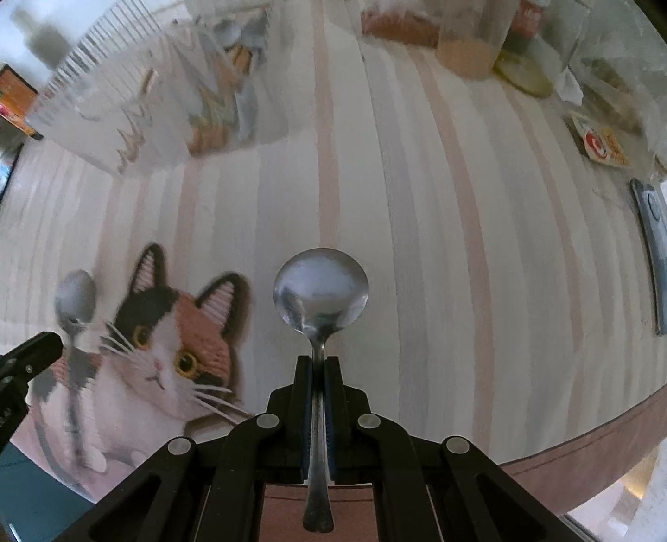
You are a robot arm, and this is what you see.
Question: Depth to the spoon bowl @ (322, 292), please.
a) 69 millimeters
b) 122 millimeters
Answer: b

Question: Depth to the point at (305, 164), please.
a) 22 millimeters
b) 88 millimeters
c) 175 millimeters
d) 44 millimeters
Answer: c

Question: Depth to the point at (187, 237), please.
a) 169 millimeters
b) 335 millimeters
Answer: a

Question: Depth to the point at (104, 116), please.
a) 442 millimeters
b) 208 millimeters
Answer: b

Question: Depth to the point at (86, 381), please.
a) 148 millimeters
b) 313 millimeters
c) 660 millimeters
d) 1390 millimeters
Answer: a

Question: Depth to the point at (301, 267), please.
a) 61 millimeters
b) 125 millimeters
c) 30 millimeters
Answer: b

